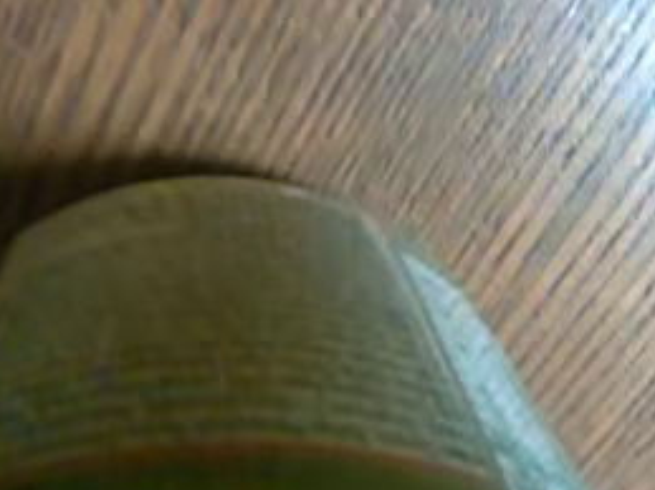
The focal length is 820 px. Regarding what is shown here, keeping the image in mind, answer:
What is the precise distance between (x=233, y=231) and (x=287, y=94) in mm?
18

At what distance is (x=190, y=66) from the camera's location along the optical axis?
0.273ft

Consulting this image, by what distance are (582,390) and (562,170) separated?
0.030 m

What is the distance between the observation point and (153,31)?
0.081 metres

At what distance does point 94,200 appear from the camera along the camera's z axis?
8.4cm

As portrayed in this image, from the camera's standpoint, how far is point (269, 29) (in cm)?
8.3

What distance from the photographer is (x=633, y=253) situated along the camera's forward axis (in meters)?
0.097

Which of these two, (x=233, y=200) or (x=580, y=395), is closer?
(x=233, y=200)

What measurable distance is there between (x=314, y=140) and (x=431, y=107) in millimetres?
13

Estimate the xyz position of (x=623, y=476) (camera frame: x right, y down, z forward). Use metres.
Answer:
(0.040, 0.031, 0.110)

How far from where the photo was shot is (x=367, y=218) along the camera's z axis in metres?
0.090

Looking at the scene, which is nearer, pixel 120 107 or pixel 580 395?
pixel 120 107

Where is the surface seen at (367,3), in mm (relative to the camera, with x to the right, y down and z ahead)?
(4, -24, 83)

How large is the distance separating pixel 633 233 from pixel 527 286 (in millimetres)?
13

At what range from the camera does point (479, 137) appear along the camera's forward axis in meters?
0.089

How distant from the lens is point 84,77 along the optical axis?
82mm

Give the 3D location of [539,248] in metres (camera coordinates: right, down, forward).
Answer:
(0.024, 0.001, 0.095)

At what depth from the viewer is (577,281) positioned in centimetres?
9.7

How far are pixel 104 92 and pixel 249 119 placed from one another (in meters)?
0.015
